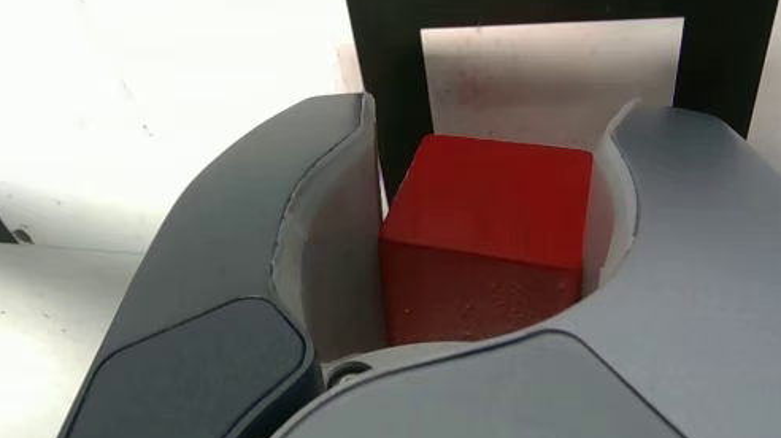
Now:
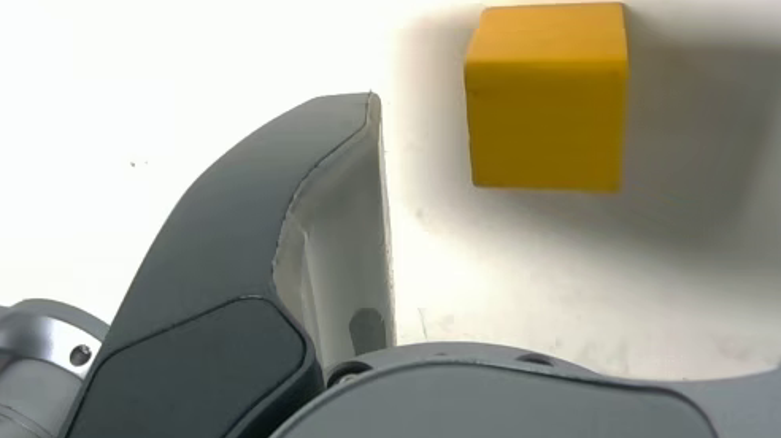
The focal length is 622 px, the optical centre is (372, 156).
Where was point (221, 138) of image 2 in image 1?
out of view
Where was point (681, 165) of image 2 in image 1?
out of view
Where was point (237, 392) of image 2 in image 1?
on the gripper
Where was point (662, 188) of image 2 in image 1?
out of view
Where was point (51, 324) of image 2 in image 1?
out of view
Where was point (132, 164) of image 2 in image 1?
out of view
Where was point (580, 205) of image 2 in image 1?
out of view
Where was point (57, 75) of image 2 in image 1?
out of view
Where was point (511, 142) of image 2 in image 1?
out of view
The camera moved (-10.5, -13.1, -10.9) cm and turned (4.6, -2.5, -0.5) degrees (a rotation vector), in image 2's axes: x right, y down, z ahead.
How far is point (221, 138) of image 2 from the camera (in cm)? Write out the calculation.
Match in image 1: out of view, so can't triangulate
Depth: about 25.0 cm
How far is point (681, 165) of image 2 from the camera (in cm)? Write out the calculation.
Match in image 1: out of view, so can't triangulate
Depth: about 20.1 cm
